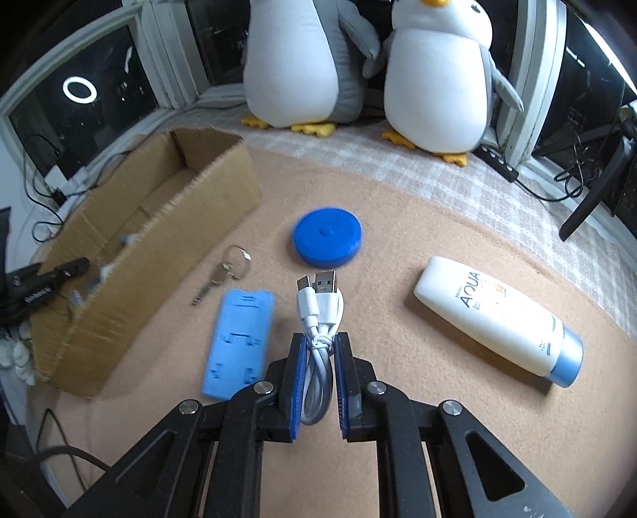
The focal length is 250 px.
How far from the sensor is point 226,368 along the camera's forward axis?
0.452 ft

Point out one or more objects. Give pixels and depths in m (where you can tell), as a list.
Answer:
- blue flat stand [239,343]: 0.147 m
- bundled white USB cable [319,307]
- black chair leg [597,191]
- box [131,255]: 0.121 m
- white AQUA tube [498,319]: 0.117 m
- ring [223,275]

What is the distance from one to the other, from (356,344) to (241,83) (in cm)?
57.3

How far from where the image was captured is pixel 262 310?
6.21 inches

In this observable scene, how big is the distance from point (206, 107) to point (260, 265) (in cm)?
48.2

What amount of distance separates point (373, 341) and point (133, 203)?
1.002ft

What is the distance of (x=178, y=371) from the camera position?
0.145 meters

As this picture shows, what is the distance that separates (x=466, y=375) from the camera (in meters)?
0.127

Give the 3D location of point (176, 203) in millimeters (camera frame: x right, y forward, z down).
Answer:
(-92, 134, -47)

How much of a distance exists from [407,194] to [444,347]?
0.137 m

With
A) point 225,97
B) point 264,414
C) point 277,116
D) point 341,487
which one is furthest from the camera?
point 225,97

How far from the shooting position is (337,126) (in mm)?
283

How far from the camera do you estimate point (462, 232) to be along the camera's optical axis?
17.9 centimetres

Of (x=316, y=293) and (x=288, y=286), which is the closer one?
(x=316, y=293)

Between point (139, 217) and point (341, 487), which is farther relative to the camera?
point (139, 217)

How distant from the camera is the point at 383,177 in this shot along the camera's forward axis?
0.221m

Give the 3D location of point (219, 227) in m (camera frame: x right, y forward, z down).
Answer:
(-0.080, 0.182, -0.040)

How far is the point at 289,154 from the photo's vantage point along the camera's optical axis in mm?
255
